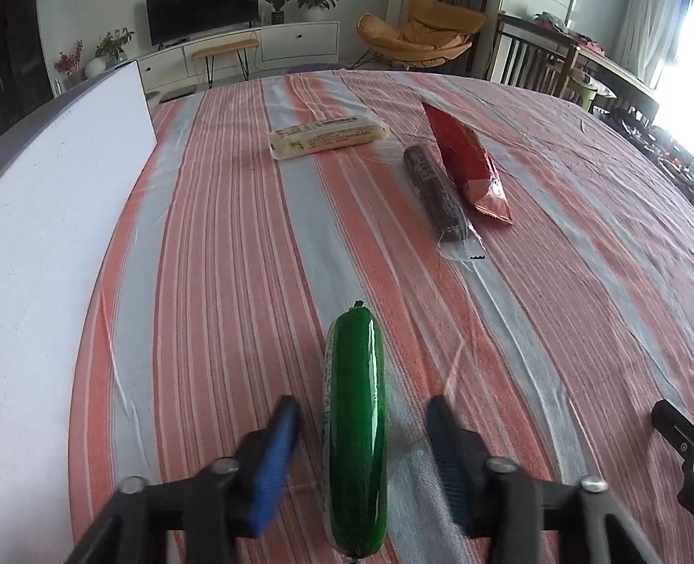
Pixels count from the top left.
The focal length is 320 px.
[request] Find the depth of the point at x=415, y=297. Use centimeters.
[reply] Roughly 16.2 cm from the viewpoint.
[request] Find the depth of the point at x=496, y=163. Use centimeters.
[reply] Around 26.3 cm.
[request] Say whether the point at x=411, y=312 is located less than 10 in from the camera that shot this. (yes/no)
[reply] yes
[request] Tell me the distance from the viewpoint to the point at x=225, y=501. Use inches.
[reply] Around 2.3 in.
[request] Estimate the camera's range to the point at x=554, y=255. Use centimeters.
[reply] About 19.1 cm.
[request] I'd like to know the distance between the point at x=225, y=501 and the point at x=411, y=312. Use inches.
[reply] About 4.7 in apart.
